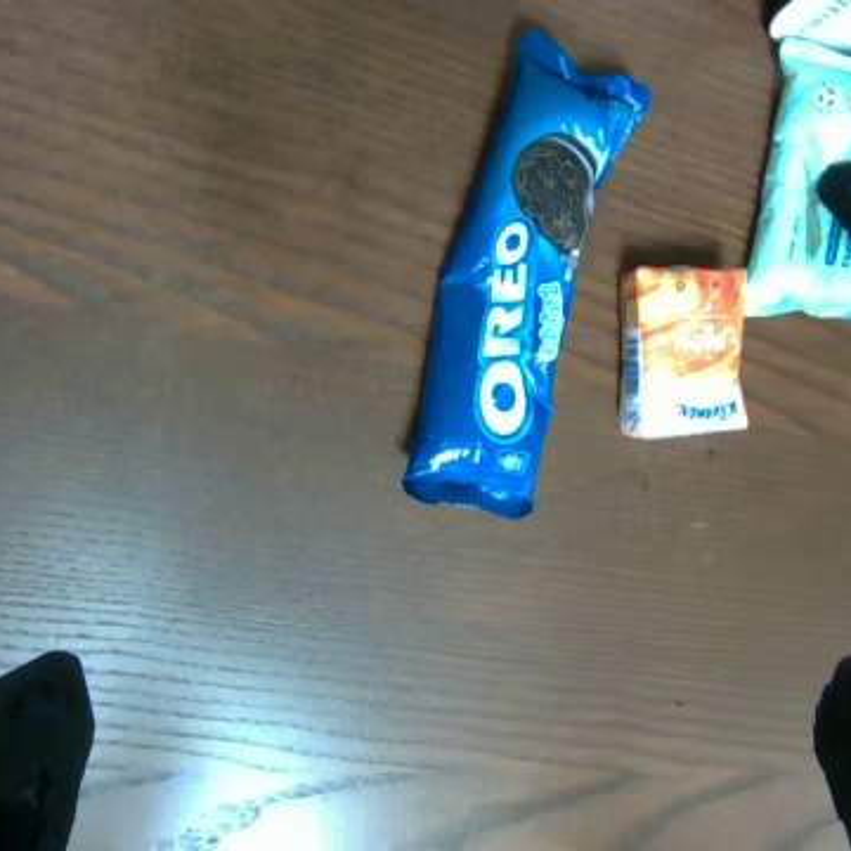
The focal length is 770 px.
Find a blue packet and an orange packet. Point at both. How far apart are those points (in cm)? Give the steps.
Blue packet: at (573, 117), depth ≈ 31.0 cm
Orange packet: at (684, 303), depth ≈ 33.1 cm
Gap across the image ≈ 8.9 cm
Depth gap = 33.1 - 31.0 = 2.1 cm
Distance = sqrt(gap across the image^2 + depth gap^2) = sqrt(8.9^2 + 2.1^2) = 9.1 cm
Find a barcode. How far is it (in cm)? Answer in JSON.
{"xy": [629, 334], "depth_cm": 33.8}
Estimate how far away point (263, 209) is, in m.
0.308
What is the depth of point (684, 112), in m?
0.357
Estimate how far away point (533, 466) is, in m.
0.326
